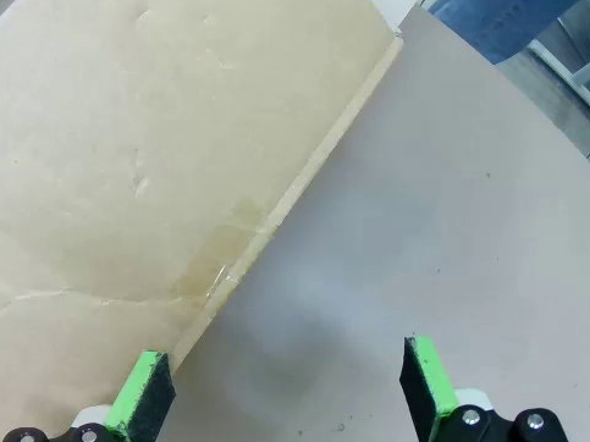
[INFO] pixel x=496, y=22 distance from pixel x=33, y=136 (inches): 36
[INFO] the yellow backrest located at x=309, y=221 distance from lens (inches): no yellow backrest visible
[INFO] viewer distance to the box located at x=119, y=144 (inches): 5
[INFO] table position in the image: x=461, y=205
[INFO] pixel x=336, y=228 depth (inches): 11
